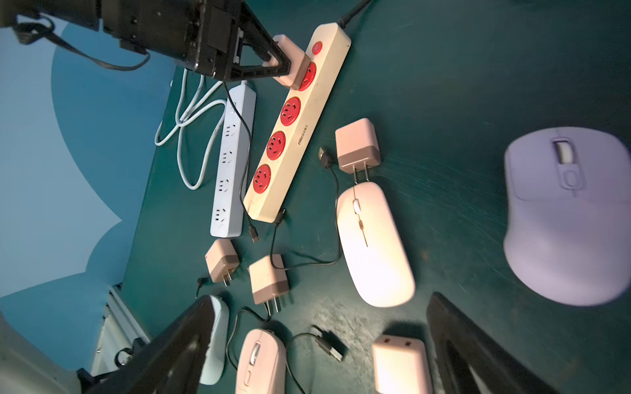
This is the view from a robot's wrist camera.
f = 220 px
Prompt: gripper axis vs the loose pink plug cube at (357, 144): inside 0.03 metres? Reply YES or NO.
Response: NO

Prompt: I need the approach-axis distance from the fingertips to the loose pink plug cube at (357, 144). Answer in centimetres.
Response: Estimated 16.3 centimetres.

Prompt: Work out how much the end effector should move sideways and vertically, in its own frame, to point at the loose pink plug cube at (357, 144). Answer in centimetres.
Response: It's 4.3 centimetres right and 2.2 centimetres up.

